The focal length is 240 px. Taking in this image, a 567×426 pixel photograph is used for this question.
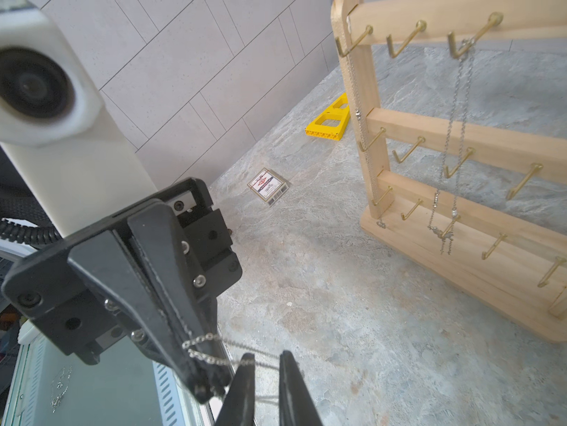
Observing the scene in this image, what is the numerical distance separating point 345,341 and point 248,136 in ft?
2.016

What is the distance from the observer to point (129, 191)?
0.421 ft

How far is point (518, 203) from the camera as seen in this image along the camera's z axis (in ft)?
1.114

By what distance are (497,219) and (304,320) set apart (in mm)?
259

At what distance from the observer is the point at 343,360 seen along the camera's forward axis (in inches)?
12.50

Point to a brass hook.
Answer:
(411, 148)

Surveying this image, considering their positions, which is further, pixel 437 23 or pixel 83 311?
pixel 437 23

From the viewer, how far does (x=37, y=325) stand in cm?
10.1

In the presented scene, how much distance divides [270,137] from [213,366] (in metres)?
0.650

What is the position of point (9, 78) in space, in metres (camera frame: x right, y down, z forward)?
(-0.098, -0.045, 0.080)

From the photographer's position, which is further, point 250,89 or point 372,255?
point 250,89

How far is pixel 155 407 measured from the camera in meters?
0.381

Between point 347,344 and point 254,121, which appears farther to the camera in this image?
point 254,121

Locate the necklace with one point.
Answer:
[210,360]

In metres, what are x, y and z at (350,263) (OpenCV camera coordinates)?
(0.105, 0.076, 0.388)

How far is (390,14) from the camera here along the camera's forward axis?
0.182 metres

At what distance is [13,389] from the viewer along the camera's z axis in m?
0.557

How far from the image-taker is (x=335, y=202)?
1.520 feet

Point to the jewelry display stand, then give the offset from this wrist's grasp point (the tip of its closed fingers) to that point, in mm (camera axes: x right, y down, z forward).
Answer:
(532, 148), offset (178, -96, 89)

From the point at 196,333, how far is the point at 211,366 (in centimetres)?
1.1
